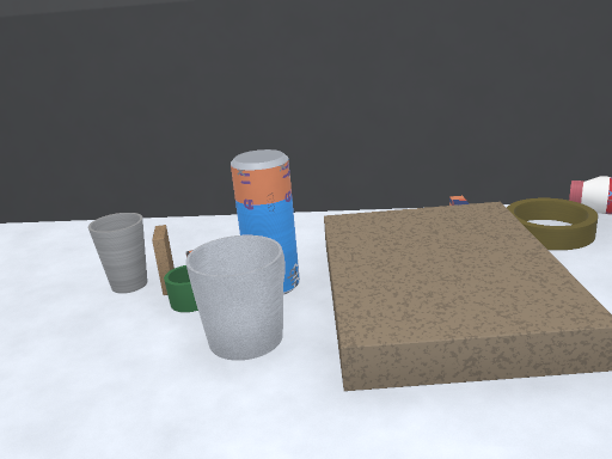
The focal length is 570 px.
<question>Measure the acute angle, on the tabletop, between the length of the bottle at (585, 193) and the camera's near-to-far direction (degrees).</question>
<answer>62 deg</answer>
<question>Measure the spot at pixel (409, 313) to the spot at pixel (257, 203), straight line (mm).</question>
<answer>168 millimeters</answer>
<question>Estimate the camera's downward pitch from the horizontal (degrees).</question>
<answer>23 deg</answer>
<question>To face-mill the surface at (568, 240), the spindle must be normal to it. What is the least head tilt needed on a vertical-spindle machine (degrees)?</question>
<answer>90 deg</answer>
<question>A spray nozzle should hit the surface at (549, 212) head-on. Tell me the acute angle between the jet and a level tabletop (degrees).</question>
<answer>0 deg</answer>
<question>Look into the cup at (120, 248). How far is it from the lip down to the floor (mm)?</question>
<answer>69 millimeters</answer>
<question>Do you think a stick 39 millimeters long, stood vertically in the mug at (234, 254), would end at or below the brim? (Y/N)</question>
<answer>Y</answer>
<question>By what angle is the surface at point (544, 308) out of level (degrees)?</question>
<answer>0 deg</answer>
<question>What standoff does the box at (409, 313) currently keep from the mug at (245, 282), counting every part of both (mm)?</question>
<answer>41 millimeters</answer>
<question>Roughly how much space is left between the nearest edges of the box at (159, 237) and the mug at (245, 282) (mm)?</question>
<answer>81 millimeters</answer>
